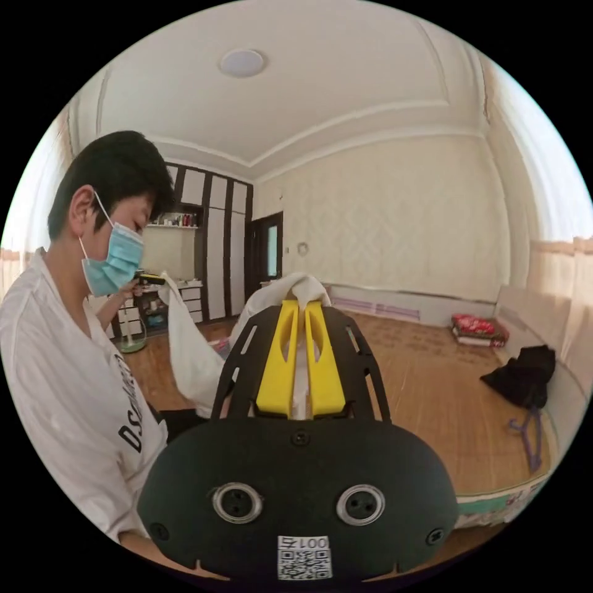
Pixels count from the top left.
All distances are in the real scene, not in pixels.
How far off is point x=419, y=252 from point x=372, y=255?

I'd say 633 millimeters.

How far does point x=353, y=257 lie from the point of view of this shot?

Maybe 2402 millimeters.

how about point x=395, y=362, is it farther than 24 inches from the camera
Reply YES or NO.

YES

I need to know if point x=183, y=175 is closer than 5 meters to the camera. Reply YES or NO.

YES

